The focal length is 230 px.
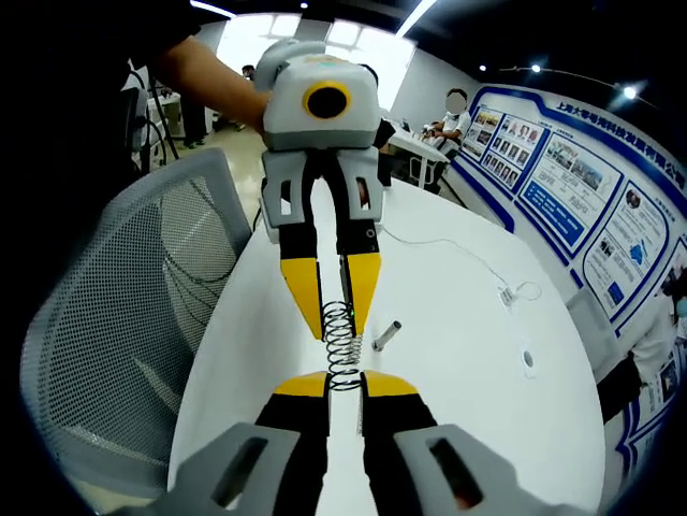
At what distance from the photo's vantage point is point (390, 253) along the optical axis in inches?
17.68

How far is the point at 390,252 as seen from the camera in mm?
451

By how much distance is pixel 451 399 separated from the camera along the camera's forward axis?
0.26m

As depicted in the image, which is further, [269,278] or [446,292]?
[446,292]

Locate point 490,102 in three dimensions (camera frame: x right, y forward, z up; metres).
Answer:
(2.589, 2.681, 2.960)

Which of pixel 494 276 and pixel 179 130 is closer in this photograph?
pixel 494 276

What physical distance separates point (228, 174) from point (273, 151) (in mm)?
211

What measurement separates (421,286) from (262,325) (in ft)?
0.94

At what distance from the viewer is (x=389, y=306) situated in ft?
1.14

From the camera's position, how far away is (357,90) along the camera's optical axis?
100 mm

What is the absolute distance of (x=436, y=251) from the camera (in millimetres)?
518

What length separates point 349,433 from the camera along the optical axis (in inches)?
7.72

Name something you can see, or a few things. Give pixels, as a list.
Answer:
- spring [339,342]
- wall boards [579,183]

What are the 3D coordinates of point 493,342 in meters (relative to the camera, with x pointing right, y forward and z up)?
(0.284, 0.357, -0.149)

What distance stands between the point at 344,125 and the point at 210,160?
0.24 m

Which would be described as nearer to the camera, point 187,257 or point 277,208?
point 277,208

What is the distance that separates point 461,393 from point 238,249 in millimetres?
425

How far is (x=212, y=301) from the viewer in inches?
12.30
